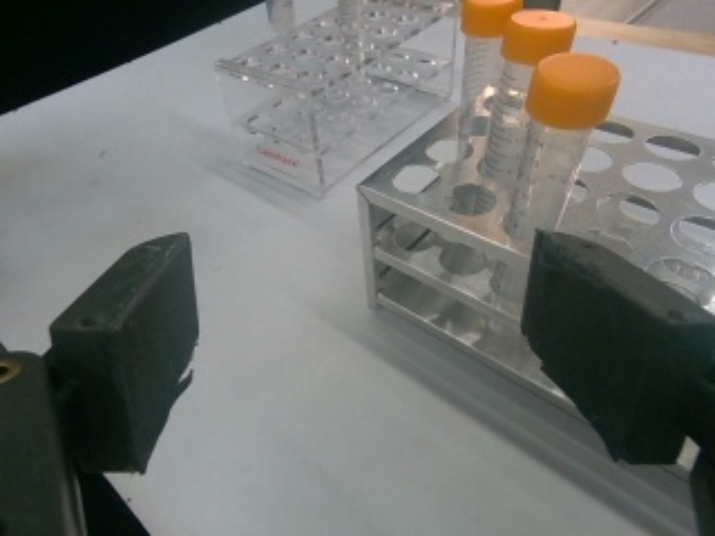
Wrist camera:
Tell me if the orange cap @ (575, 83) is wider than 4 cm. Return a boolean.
false

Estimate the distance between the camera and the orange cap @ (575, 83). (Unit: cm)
11.8 cm

